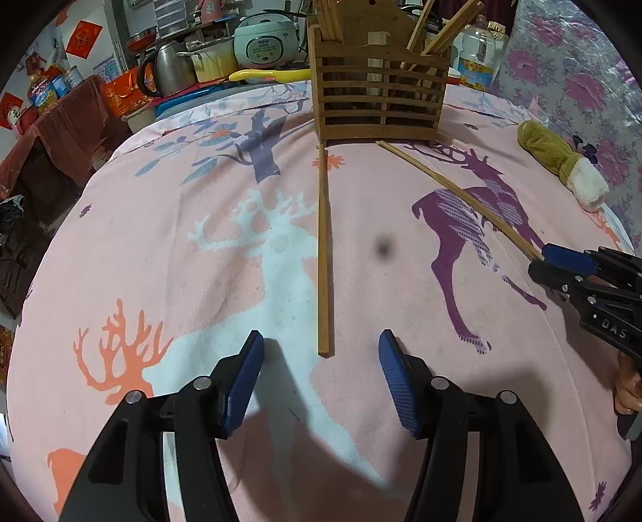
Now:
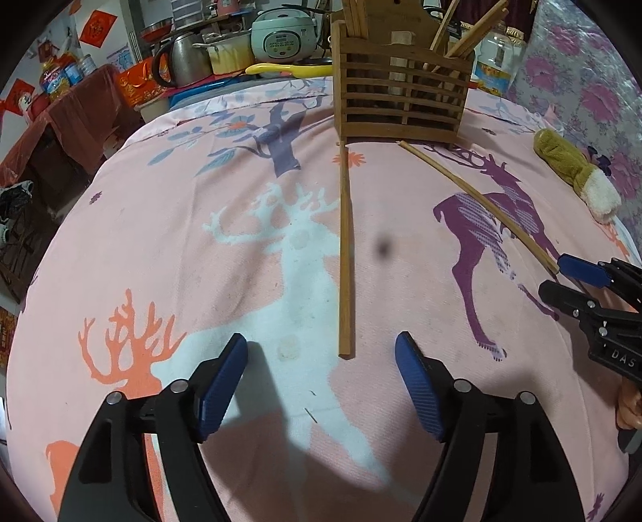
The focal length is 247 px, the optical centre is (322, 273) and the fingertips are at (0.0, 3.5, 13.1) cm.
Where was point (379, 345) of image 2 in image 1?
[360, 343]
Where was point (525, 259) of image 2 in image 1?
[509, 251]
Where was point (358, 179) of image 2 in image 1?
[337, 181]
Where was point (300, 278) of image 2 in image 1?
[280, 281]
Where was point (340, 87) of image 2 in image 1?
[317, 91]
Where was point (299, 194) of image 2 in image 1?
[279, 198]
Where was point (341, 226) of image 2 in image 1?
[319, 228]
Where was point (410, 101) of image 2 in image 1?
[388, 101]
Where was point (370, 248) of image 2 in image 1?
[349, 248]
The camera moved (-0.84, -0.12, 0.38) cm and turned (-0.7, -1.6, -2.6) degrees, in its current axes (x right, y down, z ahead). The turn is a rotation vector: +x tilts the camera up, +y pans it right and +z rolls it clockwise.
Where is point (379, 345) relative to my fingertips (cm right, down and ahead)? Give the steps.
In image 1: (360, 343)
Lens distortion: too large to triangulate
Depth ~ 12.0 cm
Right of the camera ~ 2.9 cm
Down from the camera ~ 3.7 cm
From the fingertips = (right, down, depth) - fingertips = (2.9, 3.7, 12.0) - (0.0, 3.5, 13.1) = (2.9, 0.2, -1.1) cm
Between the fingers? maybe
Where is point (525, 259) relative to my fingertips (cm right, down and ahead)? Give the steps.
In image 1: (509, 251)
Lens distortion: too large to triangulate
Depth ~ 14.9 cm
Right of the camera ~ 16.4 cm
Down from the camera ~ -1.1 cm
From the fingertips = (right, down, depth) - fingertips = (16.4, -1.1, 14.9) - (0.0, 3.5, 13.1) = (16.4, -4.6, 1.8) cm
Between the fingers? no
